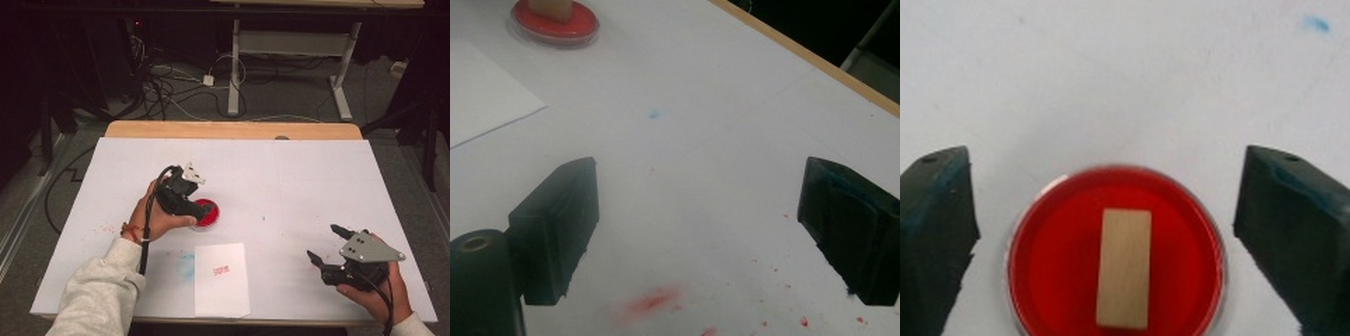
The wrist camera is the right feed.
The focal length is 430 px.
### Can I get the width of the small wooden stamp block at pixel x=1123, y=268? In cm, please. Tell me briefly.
Around 1.5 centimetres, I'd say.

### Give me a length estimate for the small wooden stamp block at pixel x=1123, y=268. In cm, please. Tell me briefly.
around 3.6 centimetres

